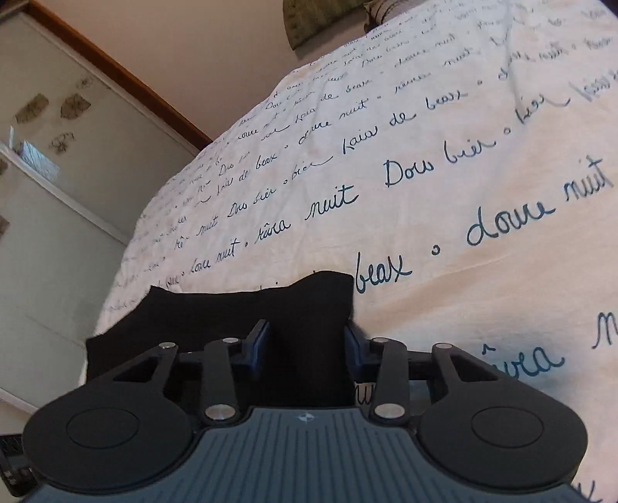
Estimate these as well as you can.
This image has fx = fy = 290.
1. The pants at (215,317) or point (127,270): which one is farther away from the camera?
point (127,270)
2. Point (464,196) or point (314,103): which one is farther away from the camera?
point (314,103)
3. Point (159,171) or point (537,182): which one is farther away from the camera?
point (159,171)
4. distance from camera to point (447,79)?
about 194 mm
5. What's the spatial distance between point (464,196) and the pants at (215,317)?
about 173 mm
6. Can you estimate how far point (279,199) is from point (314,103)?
about 174 mm
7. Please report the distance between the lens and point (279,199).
about 265 mm
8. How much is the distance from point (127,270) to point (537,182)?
about 690 mm
